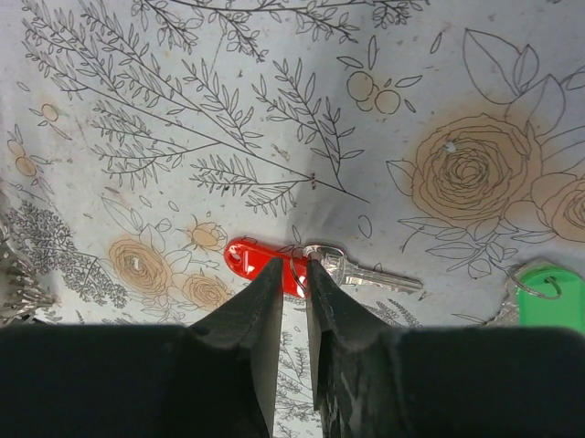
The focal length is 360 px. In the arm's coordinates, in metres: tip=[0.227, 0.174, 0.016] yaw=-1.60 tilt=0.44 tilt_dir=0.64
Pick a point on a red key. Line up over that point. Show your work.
Red key: at (247, 257)
Where the gripper would land: (302, 251)
Gap right in the image: about -0.027 m
Gap up in the image: about -0.007 m
Image right, in the arm's axes = (cos(yaw), sin(yaw)) = (cos(-1.60), sin(-1.60)) = (-0.029, -1.000)
Image up, in the arm's axes = (-sin(yaw), cos(yaw)) = (1.000, -0.029)
Move = gap right * image right + gap up * image up = -0.027 * (-0.029, -1.000) + (-0.007) * (1.000, -0.029) = (-0.006, 0.027) m
Target = tip + move = (0.227, 0.174) + (-0.006, 0.027) = (0.221, 0.201) m
Distance to move = sqrt((-0.006)^2 + 0.027^2) = 0.028 m
Lined up before the move (within 0.02 m)? 0.028 >= 0.02, so no
